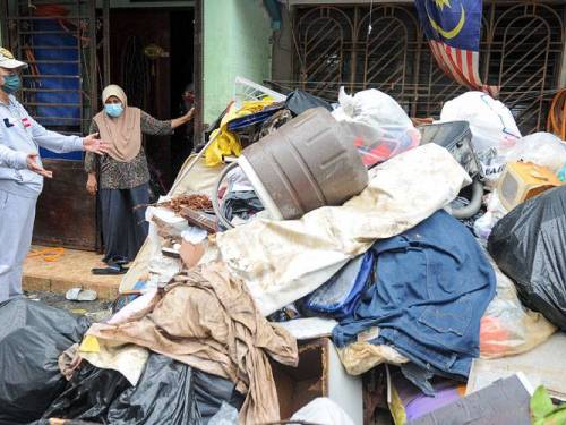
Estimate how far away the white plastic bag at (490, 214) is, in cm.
296.7
